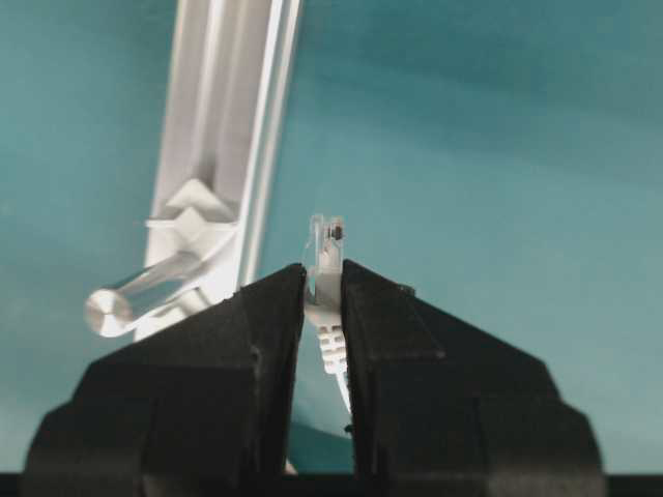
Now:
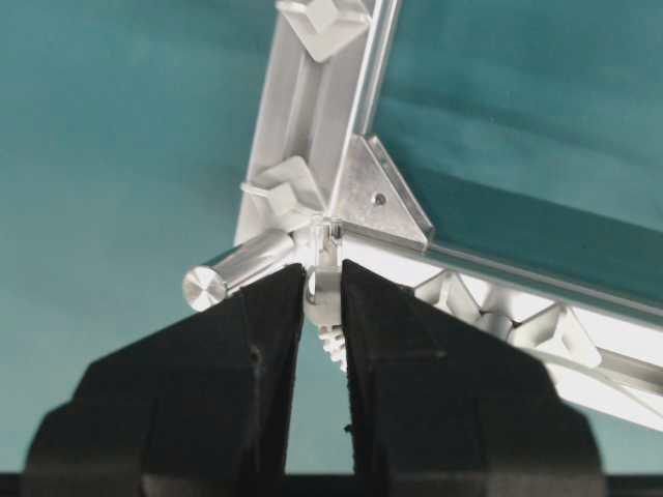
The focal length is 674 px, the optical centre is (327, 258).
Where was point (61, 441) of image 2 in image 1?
on the gripper
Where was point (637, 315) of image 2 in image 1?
out of view
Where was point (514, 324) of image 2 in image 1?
out of view
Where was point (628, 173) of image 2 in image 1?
hidden
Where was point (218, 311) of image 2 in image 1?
on the gripper
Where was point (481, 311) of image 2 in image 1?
out of view
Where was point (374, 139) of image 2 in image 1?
hidden
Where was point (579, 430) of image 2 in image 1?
on the gripper
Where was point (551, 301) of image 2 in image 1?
out of view
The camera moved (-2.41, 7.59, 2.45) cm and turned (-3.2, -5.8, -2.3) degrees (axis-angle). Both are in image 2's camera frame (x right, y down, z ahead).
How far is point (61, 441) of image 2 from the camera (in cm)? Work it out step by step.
Same point in image 1: it moves with the camera, so can't triangulate
Depth by eye ≈ 8.1 cm
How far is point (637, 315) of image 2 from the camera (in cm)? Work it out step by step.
Same point in image 1: out of view, so can't triangulate
Depth by eye ≈ 19.0 cm
